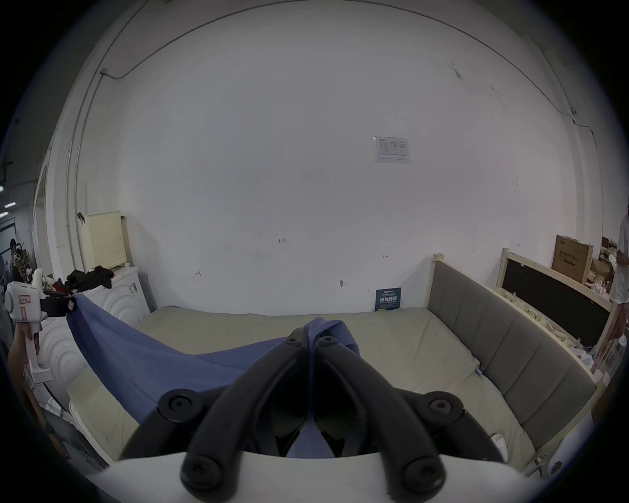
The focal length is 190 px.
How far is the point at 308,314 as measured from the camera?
1.147 metres

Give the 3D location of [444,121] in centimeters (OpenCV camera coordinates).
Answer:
(86.3, -86.6, 83.7)

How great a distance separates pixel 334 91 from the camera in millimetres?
839

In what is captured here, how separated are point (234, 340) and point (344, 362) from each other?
3.264 feet

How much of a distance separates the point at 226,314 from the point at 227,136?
115.9 centimetres

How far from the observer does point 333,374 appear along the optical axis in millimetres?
70

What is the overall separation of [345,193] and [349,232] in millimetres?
221

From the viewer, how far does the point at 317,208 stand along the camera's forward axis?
101.7 centimetres

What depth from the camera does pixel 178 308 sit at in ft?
3.719

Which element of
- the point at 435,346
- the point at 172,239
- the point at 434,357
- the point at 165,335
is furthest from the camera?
the point at 172,239

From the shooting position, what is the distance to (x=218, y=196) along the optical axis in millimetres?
1014

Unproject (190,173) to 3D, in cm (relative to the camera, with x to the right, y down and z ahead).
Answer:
(-82.0, -51.7, 97.9)

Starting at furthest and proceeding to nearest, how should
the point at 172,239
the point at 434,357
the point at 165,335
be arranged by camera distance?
the point at 172,239 → the point at 165,335 → the point at 434,357

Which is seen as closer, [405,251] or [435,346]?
[435,346]

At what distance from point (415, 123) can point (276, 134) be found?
2.815 ft

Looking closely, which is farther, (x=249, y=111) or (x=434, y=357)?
(x=249, y=111)

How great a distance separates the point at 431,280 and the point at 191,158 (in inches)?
69.31

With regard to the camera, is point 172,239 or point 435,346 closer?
point 435,346

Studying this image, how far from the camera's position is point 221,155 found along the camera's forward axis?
95.3 centimetres

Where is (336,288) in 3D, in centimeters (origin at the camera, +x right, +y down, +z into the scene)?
(13.8, 22.5, 112.4)

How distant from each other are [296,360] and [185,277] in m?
1.431

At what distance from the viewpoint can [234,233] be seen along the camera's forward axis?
1.065m

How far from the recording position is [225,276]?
3.709 ft
